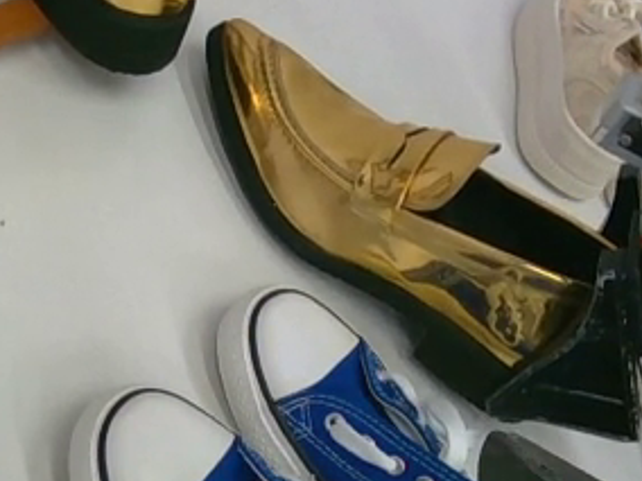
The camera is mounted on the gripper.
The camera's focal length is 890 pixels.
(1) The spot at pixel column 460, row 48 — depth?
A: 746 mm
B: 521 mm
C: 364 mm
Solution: A
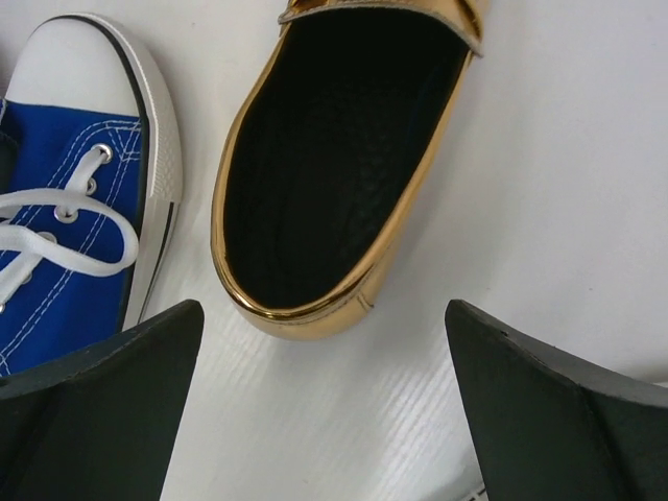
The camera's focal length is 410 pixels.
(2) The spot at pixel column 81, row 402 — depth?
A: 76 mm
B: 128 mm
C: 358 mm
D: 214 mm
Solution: A
